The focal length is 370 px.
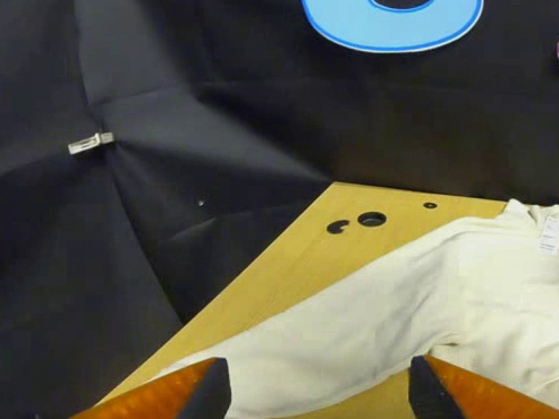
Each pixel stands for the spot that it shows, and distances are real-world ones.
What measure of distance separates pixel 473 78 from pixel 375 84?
0.171 meters

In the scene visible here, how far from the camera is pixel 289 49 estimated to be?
1.996ft

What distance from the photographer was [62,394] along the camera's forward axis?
627mm

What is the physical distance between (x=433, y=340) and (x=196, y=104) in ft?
2.261

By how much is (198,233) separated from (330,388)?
58.1cm

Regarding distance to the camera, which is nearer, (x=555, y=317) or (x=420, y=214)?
(x=555, y=317)

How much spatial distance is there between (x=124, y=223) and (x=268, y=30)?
54.1 centimetres

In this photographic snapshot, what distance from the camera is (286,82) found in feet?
2.175

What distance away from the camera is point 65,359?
0.645 m

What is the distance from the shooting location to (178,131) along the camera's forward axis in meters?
0.765

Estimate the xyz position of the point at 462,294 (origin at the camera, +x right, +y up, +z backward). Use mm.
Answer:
(247, -136, -440)

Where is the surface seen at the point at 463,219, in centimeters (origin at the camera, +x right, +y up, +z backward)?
(32.2, -2.1, -58.1)

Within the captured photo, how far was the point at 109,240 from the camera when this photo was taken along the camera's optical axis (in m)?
0.728

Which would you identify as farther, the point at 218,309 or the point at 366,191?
the point at 366,191

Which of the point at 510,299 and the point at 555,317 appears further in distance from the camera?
the point at 510,299

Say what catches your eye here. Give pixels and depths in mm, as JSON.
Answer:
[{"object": "black booth wall", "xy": [276, 127], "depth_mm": 756}, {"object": "cream long-sleeved garment", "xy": [536, 308], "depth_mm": 379}]

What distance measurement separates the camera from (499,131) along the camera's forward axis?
52.4 centimetres

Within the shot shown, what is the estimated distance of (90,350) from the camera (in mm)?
693
